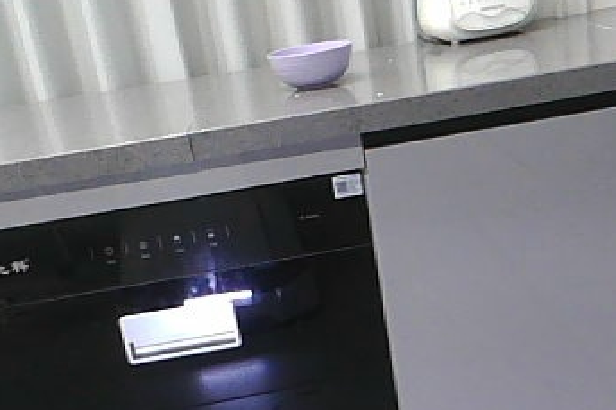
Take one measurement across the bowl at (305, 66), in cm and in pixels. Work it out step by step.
Actual span ~ 11.5 cm
Edges: (275, 71), (349, 61)
Span in the image = sqrt((349 - 275)**2 + (71 - 61)**2) = 75 px
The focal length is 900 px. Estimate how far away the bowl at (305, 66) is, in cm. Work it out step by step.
Depth = focal length * actual span / span in the image = 900 * 11.5 / 75 = 138.0 cm
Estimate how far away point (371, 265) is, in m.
1.292
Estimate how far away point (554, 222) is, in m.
1.287
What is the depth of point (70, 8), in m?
1.773
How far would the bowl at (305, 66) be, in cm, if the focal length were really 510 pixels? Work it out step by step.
Depth = focal length * actual span / span in the image = 510 * 11.5 / 75 = 78.2 cm
